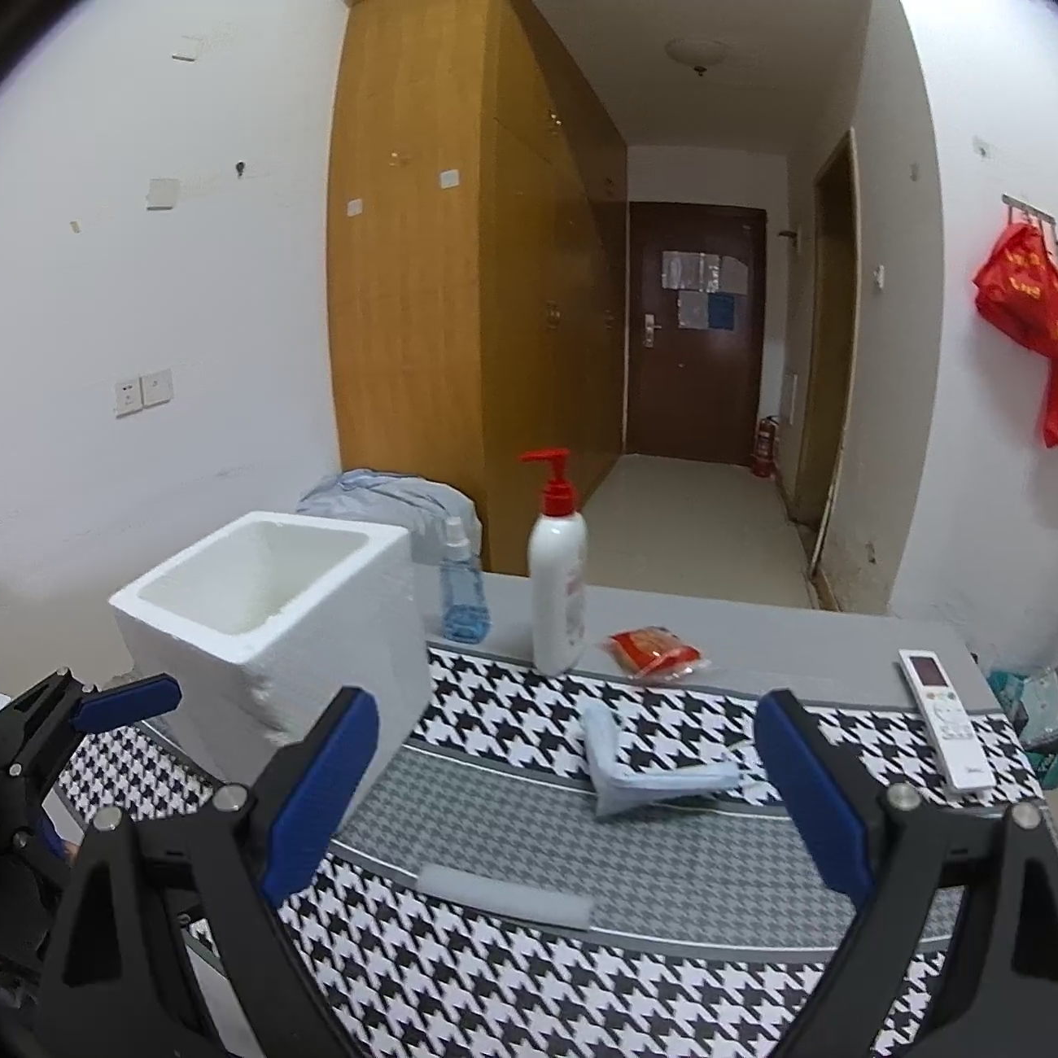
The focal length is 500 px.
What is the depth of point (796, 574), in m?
2.188
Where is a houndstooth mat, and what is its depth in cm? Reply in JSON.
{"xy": [646, 961], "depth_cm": 20.9}
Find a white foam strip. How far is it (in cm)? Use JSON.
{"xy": [508, 896], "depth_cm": 24.5}
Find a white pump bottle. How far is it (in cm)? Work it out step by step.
Pixel: (558, 587)
Edge pixels: (527, 563), (585, 560)
Span in pixels = √((585 - 527)² + (563 - 560)²) = 58 px
Real span ≈ 5.0 cm
Depth = focal length × real span / span in pixels = 500 × 5.0 / 58 = 43.1 cm
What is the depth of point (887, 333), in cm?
127.2
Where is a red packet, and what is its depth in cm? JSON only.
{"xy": [654, 652], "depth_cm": 44.2}
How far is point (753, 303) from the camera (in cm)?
319.8
